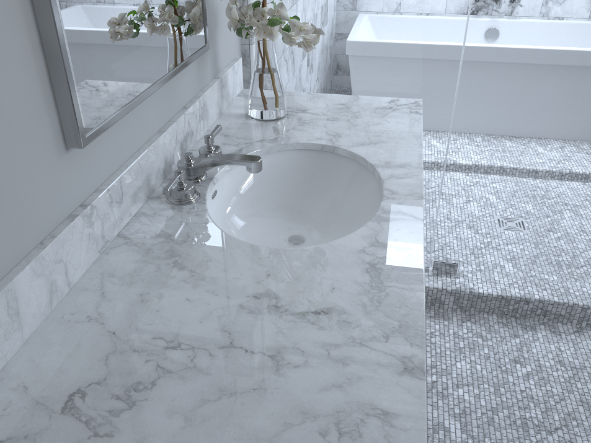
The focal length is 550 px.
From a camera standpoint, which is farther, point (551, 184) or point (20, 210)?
point (551, 184)

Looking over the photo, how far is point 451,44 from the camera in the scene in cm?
469

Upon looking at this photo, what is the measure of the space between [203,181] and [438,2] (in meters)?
4.81

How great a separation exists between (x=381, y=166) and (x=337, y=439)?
0.82 meters

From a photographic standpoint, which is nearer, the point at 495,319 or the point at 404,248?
the point at 404,248

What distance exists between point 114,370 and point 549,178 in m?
4.15

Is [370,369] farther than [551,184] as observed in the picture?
No

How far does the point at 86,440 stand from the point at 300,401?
285mm

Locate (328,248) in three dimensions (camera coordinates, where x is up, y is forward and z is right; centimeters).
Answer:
(-5, 109, 7)

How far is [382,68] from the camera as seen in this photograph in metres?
4.99

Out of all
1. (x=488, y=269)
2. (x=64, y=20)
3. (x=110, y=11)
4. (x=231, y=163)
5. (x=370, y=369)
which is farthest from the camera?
(x=488, y=269)

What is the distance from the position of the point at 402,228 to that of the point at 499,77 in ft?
13.0

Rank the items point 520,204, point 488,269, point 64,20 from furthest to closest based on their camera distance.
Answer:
point 520,204
point 488,269
point 64,20

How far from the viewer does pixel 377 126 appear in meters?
1.63

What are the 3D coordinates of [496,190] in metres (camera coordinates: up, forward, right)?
(0.24, 4.20, 1.53)

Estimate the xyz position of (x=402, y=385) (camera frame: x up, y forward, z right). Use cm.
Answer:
(-23, 79, 15)

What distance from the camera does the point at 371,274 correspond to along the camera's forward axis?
101cm

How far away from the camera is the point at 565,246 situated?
379 centimetres

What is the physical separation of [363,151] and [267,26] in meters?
0.43

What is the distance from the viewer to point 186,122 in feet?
4.74

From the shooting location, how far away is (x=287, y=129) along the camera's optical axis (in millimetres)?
1614

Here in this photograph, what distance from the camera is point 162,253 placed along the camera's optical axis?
1069mm

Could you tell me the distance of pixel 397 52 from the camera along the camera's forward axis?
16.0ft
